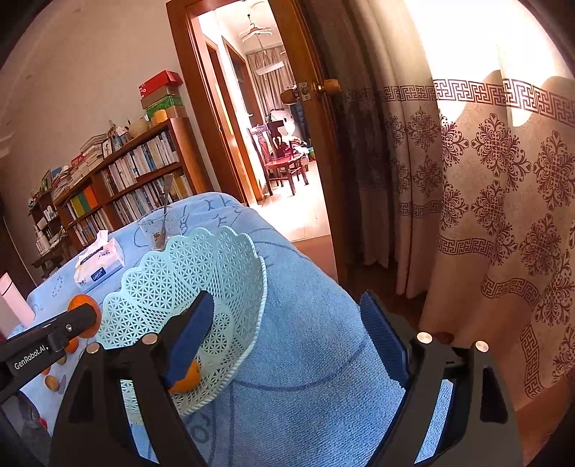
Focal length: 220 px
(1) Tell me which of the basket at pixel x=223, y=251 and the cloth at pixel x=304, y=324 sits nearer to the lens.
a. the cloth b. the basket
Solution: a. the cloth
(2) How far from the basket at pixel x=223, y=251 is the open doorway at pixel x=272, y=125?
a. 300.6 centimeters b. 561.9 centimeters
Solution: a. 300.6 centimeters
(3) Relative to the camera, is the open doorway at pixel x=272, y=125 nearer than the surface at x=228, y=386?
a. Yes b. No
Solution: b. No
